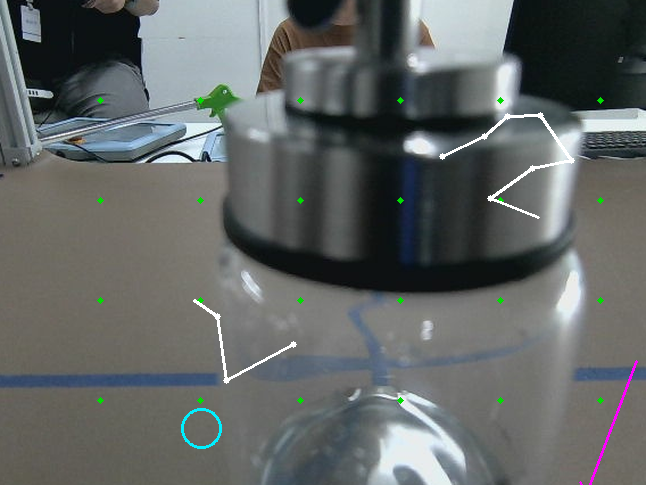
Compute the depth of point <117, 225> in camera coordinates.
Around 0.472 meters.
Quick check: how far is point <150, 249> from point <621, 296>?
It's about 0.351 meters.
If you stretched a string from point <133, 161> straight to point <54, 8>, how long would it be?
Roughly 0.736 meters in a straight line.
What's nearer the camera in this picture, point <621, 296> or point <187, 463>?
Point <187, 463>, by the look of it.
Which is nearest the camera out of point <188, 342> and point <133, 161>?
That would be point <188, 342>.
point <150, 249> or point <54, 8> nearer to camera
Point <150, 249> is closest.
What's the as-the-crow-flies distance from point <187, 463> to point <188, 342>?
roughly 0.093 meters
